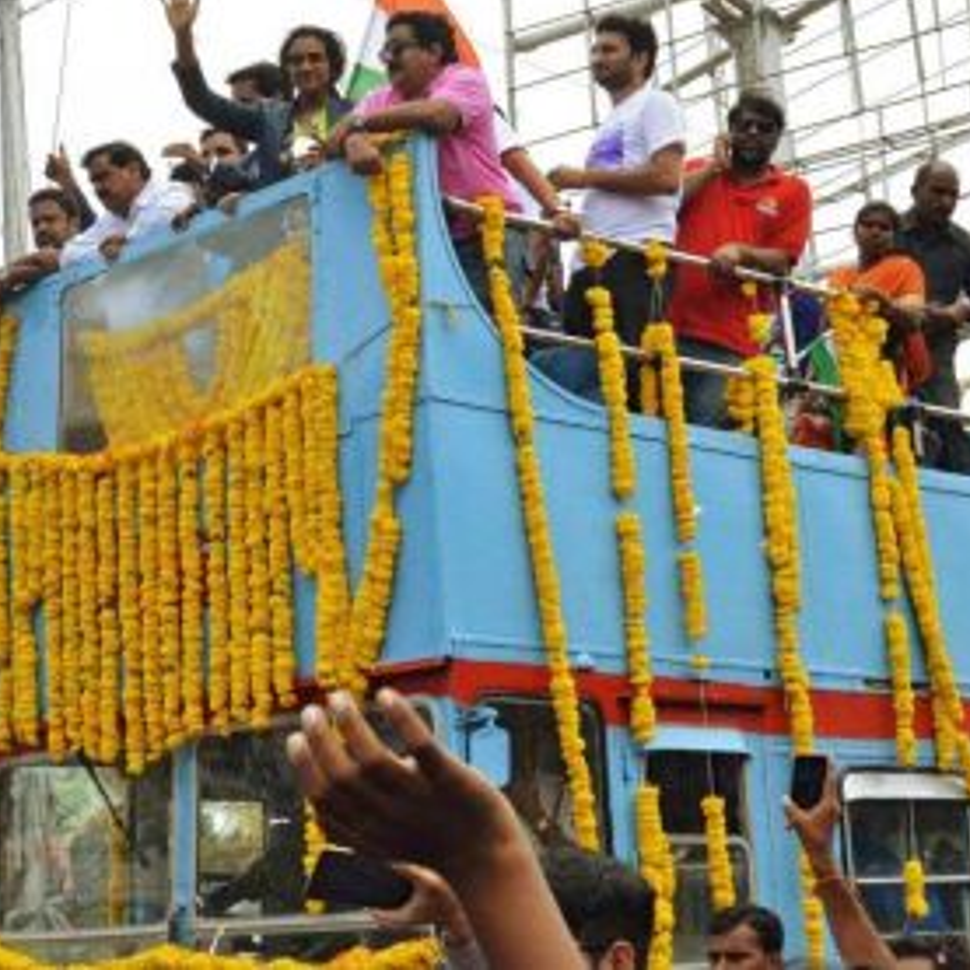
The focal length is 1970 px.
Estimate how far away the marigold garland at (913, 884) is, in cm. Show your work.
Endpoints: (911, 856), (918, 920)
Actual size ~ 19.3 cm
Size in the image = sqrt((918 - 911)**2 + (920 - 856)**2) = 64 px
Depth = focal length * actual size / size in the image = 1970 * 19.3 / 64 = 594.1 cm
